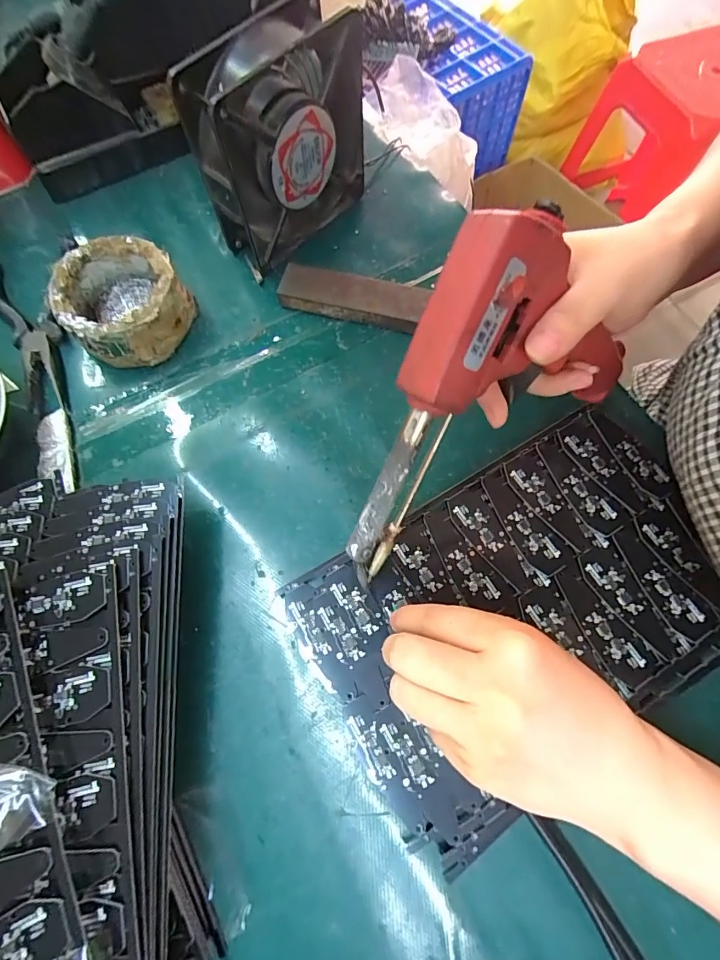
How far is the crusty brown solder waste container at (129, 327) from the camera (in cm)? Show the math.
Endpoints: (48, 301), (196, 302)
Physical span ≈ 10.6 cm
Apparent span = √((196 - 48)² + (302 - 301)²) = 148 px
Focal length ≈ 430 px
Distance = focal length × physical span / apparent span = 430 × 10.6 / 148 = 30.8 cm
